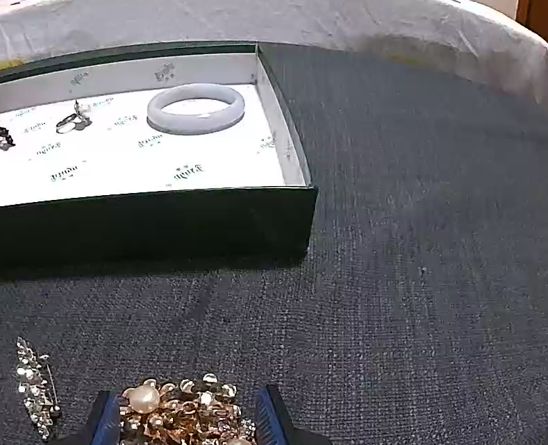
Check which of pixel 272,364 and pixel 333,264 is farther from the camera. pixel 333,264
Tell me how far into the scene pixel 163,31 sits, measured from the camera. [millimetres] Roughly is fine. 518
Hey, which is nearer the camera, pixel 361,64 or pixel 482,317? pixel 482,317
